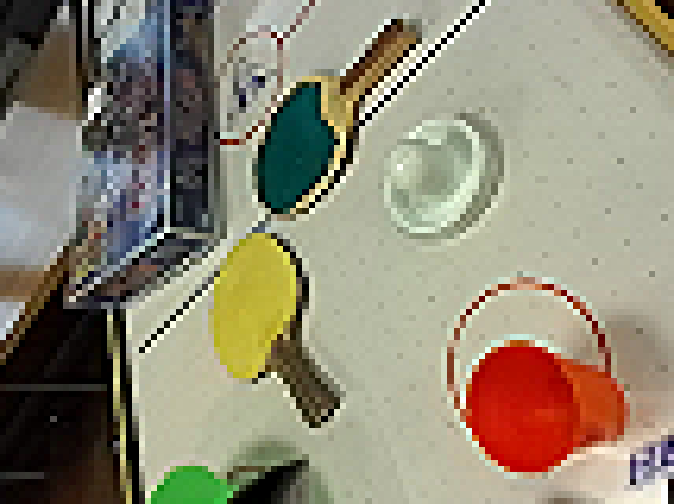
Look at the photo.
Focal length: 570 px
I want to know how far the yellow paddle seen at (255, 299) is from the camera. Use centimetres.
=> 64.9 centimetres
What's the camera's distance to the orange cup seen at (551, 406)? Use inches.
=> 14.1 inches
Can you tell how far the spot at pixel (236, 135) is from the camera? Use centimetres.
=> 77.3 centimetres
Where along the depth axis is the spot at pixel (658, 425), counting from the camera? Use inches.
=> 12.6 inches
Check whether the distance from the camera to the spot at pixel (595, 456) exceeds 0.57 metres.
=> no
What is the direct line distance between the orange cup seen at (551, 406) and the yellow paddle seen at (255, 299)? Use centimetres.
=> 37.3 centimetres
